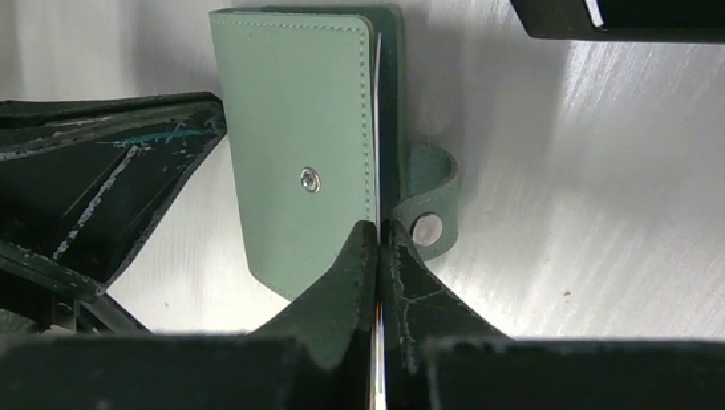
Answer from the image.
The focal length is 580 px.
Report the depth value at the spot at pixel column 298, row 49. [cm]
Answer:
16.9
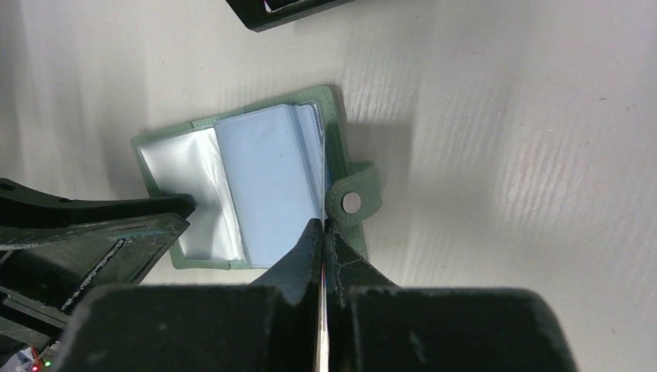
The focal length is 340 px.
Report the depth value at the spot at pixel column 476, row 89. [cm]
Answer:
14.8
